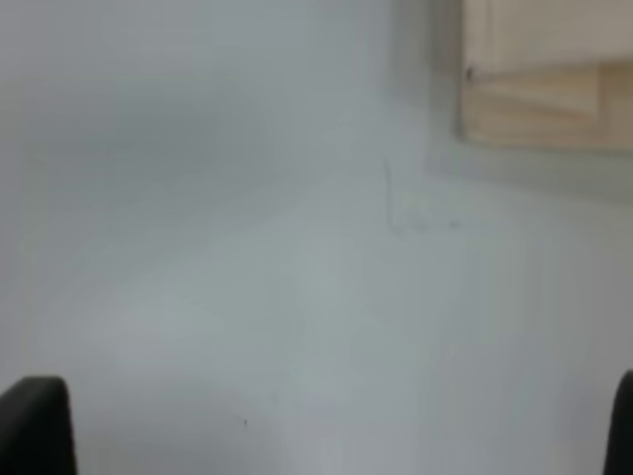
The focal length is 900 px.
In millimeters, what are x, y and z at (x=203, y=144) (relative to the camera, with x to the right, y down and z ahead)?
(-50, -42, 402)

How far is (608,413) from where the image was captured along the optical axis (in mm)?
361

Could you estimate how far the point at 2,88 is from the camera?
1.344 feet

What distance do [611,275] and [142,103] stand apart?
218mm

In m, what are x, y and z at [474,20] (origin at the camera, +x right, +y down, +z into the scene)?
(0.063, -0.087, 0.360)

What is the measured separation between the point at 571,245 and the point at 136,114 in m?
0.199

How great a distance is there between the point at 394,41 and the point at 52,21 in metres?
0.161

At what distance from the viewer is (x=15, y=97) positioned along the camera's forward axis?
0.408 meters

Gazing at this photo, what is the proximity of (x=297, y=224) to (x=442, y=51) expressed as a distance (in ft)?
0.365

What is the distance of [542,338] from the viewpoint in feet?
1.219

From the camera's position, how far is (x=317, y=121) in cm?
40.8

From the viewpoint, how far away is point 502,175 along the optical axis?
15.70 inches

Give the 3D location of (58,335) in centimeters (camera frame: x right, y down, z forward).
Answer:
(-10.4, 3.9, 36.8)

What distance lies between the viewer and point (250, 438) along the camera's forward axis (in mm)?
353

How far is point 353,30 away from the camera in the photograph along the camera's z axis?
42.8 cm

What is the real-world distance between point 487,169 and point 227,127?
11.7cm

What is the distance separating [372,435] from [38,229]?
6.45 inches

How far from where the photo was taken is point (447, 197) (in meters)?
0.395
